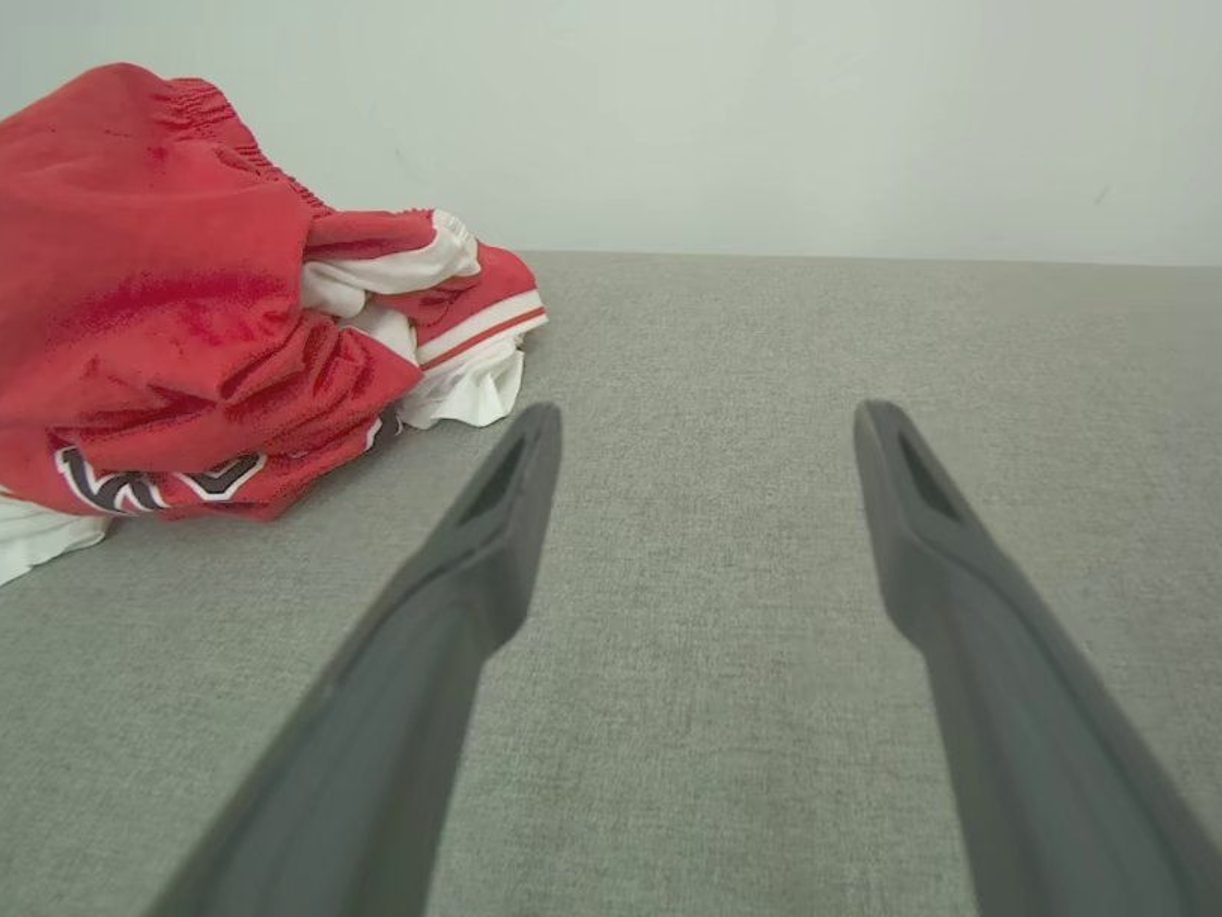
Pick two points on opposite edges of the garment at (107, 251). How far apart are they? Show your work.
Physical size ≈ 14.9 cm
Endpoints: (60, 89), (185, 514)
Apparent size = sqrt((185 - 60)^2 + (514 - 89)^2) = 443 px
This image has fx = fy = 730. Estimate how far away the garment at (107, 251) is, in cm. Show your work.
Distance = focal length * physical size / apparent size = 730 * 14.9 / 443 = 24.6 cm
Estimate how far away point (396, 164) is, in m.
0.636
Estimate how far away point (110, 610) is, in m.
0.240
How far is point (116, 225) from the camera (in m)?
0.213
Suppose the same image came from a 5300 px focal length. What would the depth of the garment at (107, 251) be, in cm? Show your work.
Distance = focal length * physical size / apparent size = 5300 * 14.9 / 443 = 178.3 cm
